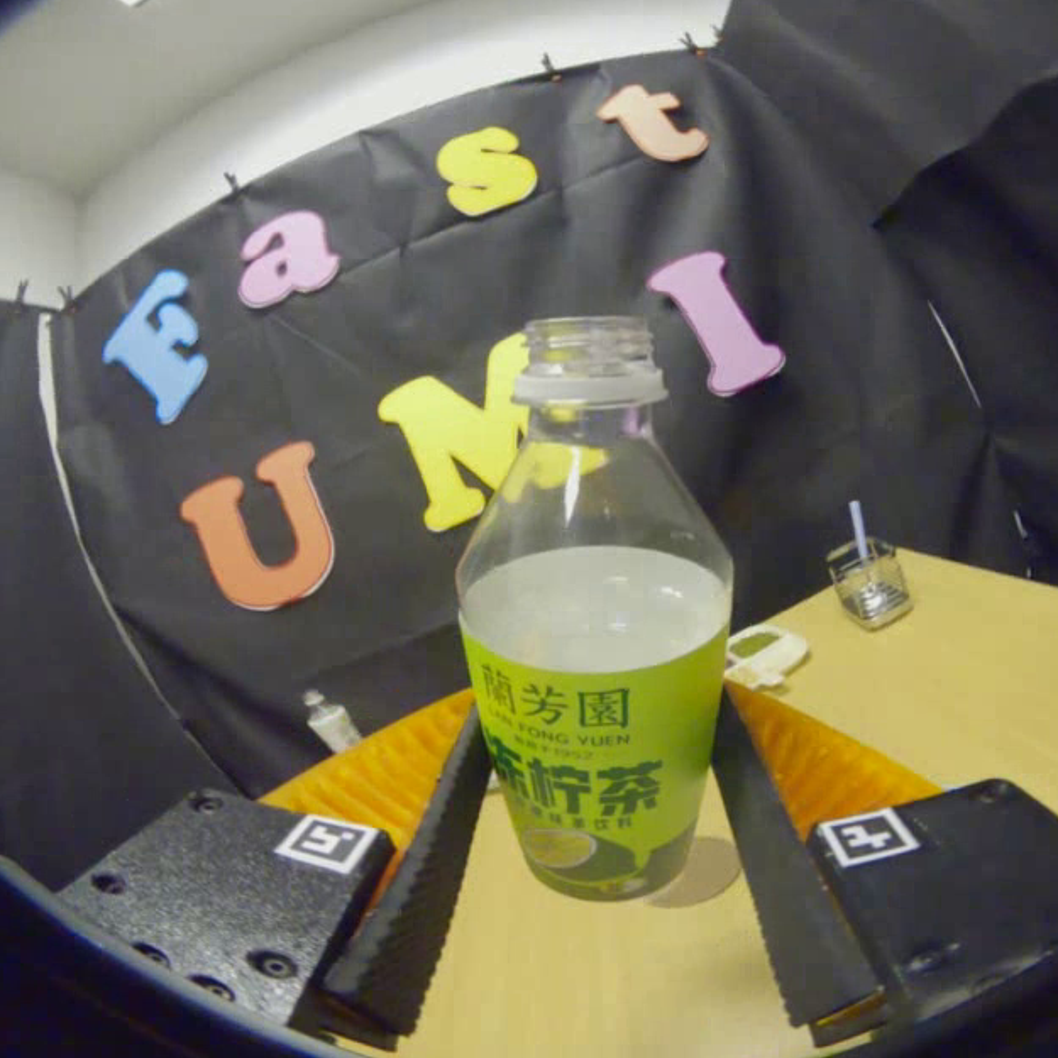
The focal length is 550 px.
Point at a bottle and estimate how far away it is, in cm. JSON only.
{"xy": [593, 583], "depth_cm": 9.8}
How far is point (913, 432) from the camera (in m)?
0.921
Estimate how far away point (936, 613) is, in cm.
55.7
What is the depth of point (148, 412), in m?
0.807
